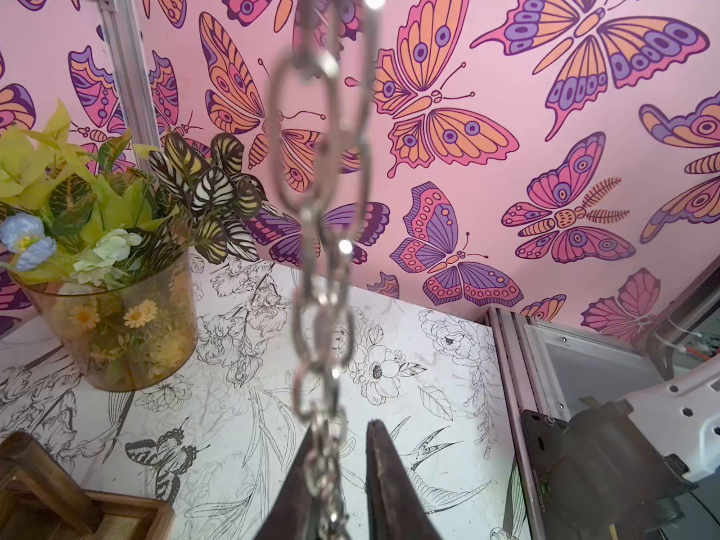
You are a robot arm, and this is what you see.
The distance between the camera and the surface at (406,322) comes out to fifty-six centimetres.
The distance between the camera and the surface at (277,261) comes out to sixty-eight centimetres.
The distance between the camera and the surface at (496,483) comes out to thirty-eight centimetres.
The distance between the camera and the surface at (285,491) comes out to six centimetres.
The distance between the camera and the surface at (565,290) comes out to fifty-seven centimetres.
